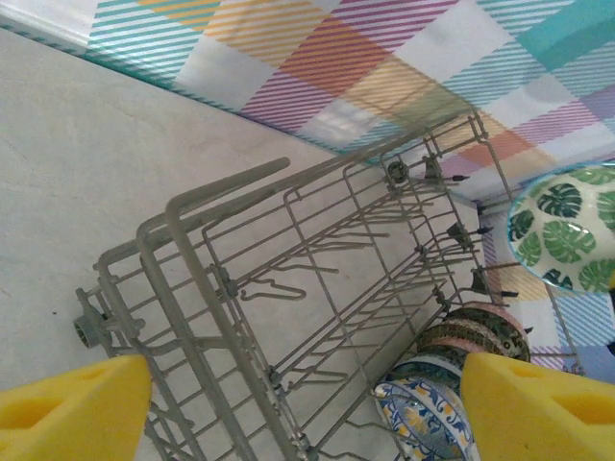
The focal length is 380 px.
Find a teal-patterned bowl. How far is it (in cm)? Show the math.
Position in the image: (562, 216)
Edge pixels: (561, 169), (561, 287)
Span in pixels = 287 - 169 = 118 px
Physical span ~ 10.6 cm
Depth = focal length * physical span / span in pixels = 380 * 10.6 / 118 = 34.1 cm
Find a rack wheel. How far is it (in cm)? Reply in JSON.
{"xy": [398, 170], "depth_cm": 58.2}
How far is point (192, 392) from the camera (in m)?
0.344
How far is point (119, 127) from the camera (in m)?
0.370
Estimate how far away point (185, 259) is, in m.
0.127
